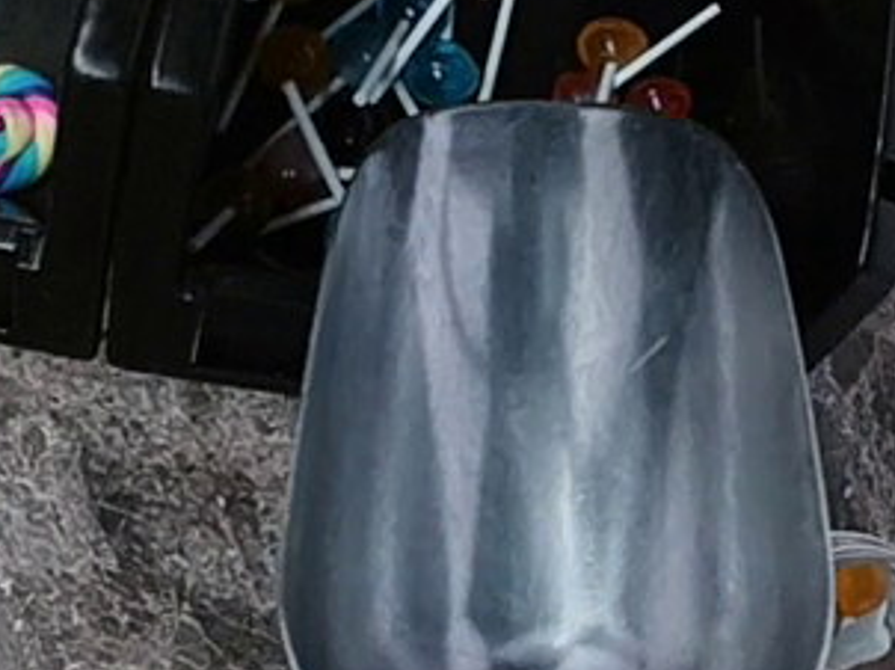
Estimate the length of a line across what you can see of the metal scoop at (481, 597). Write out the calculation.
True span ≈ 5.7 cm
Edge pixels: (285, 597), (831, 597)
Span in the image = 831 - 285 = 546 px
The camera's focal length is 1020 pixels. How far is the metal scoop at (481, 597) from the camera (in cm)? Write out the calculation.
Depth = focal length · true span / span in the image = 1020 · 5.7 / 546 = 10.6 cm
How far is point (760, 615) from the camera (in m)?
0.103
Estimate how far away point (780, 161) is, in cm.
18.6
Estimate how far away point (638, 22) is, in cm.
21.7
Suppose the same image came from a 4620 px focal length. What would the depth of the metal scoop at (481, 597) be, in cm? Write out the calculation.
Depth = focal length · true span / span in the image = 4620 · 5.7 / 546 = 48.2 cm
